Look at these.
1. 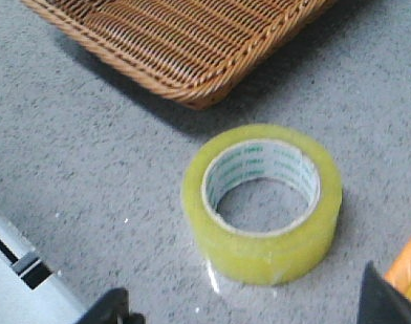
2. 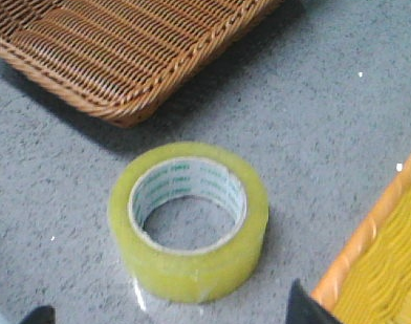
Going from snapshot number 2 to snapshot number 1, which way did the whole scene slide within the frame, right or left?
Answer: right
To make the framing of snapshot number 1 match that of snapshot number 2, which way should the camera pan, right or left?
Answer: right
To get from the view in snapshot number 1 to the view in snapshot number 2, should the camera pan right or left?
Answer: right
